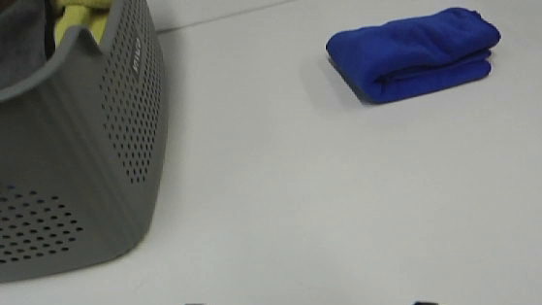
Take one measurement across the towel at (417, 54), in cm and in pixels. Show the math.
Actual size ~ 18.1 cm
Edge pixels: (340, 72), (499, 37)
Size in the image = sqrt((499 - 340)**2 + (72 - 37)**2) = 163 px
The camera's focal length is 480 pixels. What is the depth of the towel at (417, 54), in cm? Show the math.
Depth = focal length * actual size / size in the image = 480 * 18.1 / 163 = 53.3 cm
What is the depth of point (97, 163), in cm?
35.9
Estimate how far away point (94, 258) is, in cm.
42.4
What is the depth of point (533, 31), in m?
0.61
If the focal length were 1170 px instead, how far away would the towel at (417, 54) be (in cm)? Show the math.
Depth = focal length * actual size / size in the image = 1170 * 18.1 / 163 = 129.9 cm
